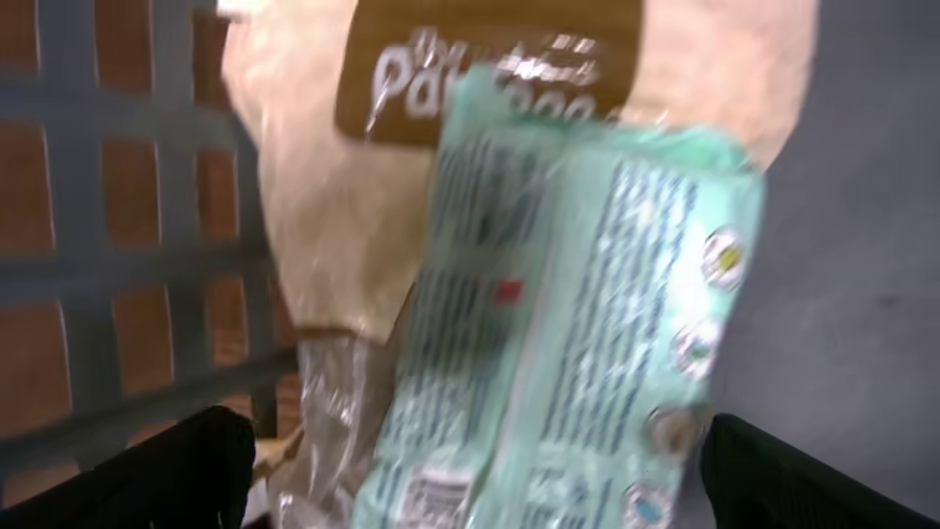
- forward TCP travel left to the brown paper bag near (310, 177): 5.1 cm
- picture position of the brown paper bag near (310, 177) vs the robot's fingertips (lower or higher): higher
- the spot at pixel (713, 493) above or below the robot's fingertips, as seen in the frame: below
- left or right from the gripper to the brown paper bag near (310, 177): left
